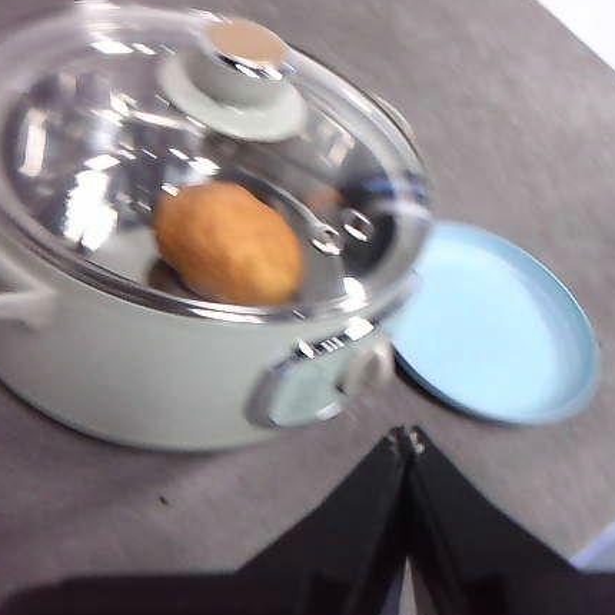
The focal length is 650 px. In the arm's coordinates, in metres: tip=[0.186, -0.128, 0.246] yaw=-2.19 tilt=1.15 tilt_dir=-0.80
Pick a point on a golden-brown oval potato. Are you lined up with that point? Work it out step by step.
Golden-brown oval potato: pixel (226, 243)
Going straight down, the gripper lands: below the picture
Offset right in the picture ≈ -0.049 m
Offset up in the picture ≈ 0.193 m
Picture right, in the arm's axes = (cos(yaw), sin(yaw)) = (cos(-2.19), sin(-2.19)) = (-0.580, -0.814)
Picture up, in the arm's axes = (-sin(yaw), cos(yaw)) = (0.814, -0.580)
Move = offset right × picture right + offset up × picture up = -0.049 × (-0.580, -0.814) + 0.193 × (0.814, -0.580) = (0.186, -0.072) m
Goal = tip + move = (0.186, -0.128) + (0.186, -0.072) = (0.372, -0.200) m
Distance to move = √(0.186² + (-0.072)²) = 0.199 m
Lined up (within 0.02 m)? 0.199 ≥ 0.02, so no
